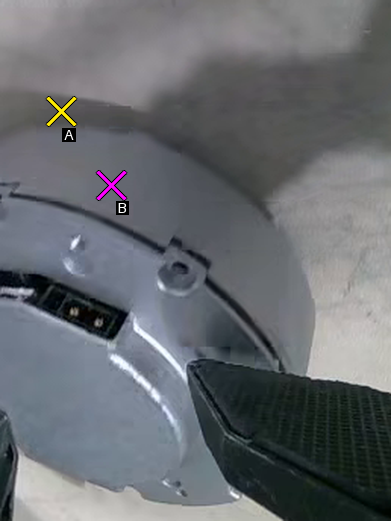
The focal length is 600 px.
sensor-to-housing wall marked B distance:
10.5 cm
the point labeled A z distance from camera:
12.8 cm
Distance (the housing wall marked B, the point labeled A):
3.3 cm
